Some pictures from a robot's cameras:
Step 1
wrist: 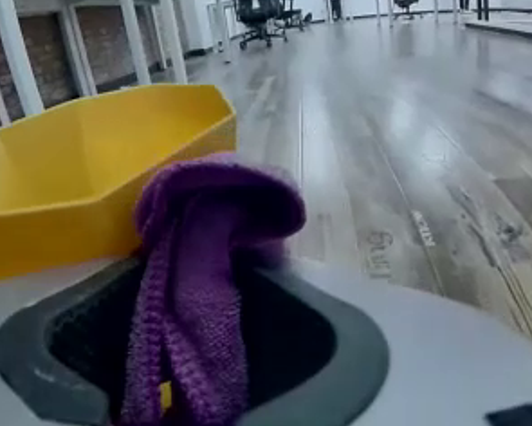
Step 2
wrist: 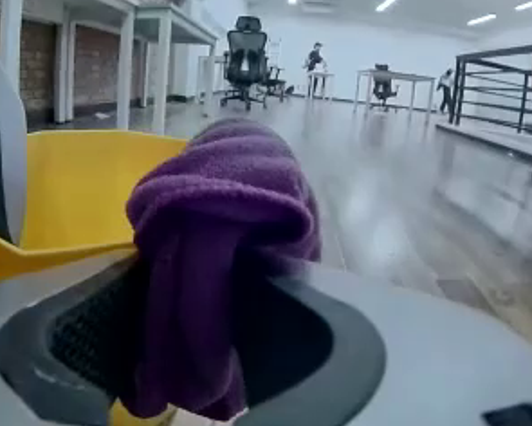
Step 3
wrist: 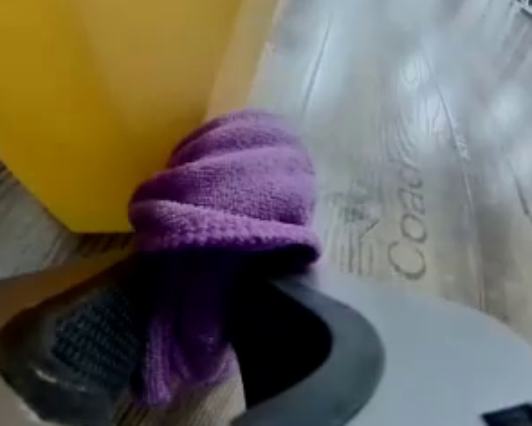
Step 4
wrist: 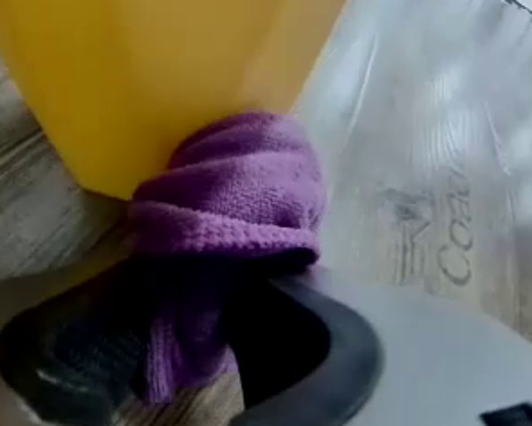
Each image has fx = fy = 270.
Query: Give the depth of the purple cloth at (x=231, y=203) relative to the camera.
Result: 86 mm
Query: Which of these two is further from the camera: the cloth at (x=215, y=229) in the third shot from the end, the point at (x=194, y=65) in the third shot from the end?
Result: The point at (x=194, y=65) in the third shot from the end
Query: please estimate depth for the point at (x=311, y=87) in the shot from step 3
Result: 316 mm
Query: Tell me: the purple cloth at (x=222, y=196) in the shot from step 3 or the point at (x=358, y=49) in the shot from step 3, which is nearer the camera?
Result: The purple cloth at (x=222, y=196) in the shot from step 3
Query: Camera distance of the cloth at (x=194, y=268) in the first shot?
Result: 91 mm
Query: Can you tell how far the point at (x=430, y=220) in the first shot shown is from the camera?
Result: 479 mm
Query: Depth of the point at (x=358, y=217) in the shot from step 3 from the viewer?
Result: 235 mm
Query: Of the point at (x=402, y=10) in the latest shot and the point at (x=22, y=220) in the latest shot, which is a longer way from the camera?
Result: The point at (x=402, y=10) in the latest shot
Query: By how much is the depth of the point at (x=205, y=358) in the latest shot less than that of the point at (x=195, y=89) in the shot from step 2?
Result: 3321 mm
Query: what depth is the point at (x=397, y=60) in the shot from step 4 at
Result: 367 mm
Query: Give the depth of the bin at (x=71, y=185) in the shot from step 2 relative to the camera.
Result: 256 mm
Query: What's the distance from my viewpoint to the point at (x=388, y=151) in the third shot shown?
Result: 286 mm
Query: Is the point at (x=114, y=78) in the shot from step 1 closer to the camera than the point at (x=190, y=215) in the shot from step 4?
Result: No
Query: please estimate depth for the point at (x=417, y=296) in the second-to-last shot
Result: 211 mm
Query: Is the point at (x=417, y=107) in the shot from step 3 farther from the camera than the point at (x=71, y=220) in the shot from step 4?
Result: Yes
